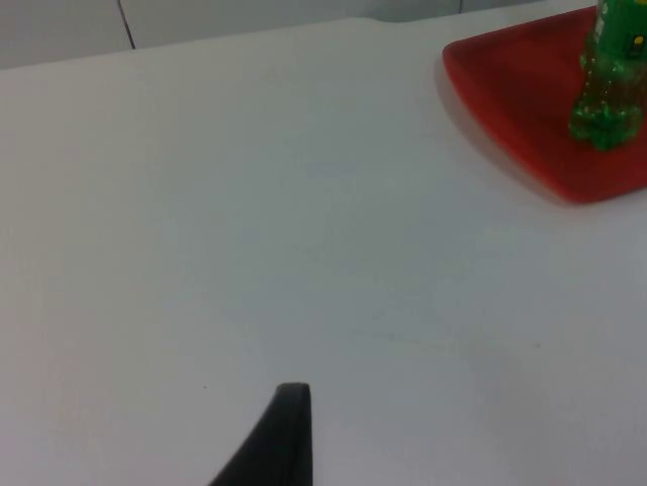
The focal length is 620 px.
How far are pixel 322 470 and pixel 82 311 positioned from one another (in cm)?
22.5

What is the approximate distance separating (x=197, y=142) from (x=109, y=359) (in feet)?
0.81

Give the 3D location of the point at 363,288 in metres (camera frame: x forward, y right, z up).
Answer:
(0.482, 0.028, -0.026)

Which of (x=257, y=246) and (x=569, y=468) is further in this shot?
(x=257, y=246)

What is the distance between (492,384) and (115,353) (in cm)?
26.9

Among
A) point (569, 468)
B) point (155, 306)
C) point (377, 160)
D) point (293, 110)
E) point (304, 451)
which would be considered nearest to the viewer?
point (304, 451)

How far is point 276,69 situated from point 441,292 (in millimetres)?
343

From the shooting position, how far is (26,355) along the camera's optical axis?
17.95 inches

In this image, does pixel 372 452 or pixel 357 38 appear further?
pixel 357 38

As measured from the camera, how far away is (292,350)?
0.45 m

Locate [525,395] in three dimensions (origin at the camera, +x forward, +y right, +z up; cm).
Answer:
(41.7, 13.2, -9.4)

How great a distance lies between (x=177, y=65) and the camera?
69.8 cm

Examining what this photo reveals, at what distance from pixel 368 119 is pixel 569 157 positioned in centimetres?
19.1

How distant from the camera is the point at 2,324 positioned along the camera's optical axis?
18.71 inches

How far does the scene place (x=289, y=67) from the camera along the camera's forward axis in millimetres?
685

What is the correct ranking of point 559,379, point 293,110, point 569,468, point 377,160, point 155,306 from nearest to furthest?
1. point 569,468
2. point 559,379
3. point 155,306
4. point 377,160
5. point 293,110

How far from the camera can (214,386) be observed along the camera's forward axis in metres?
0.43

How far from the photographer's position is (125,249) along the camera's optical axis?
51.9 cm

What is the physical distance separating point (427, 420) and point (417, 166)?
0.25m

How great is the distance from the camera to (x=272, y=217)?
21.11 inches

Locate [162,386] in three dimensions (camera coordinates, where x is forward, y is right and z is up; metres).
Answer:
(0.435, -0.115, -0.092)

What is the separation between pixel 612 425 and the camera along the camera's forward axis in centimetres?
40.2

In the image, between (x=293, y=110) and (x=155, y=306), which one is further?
(x=293, y=110)
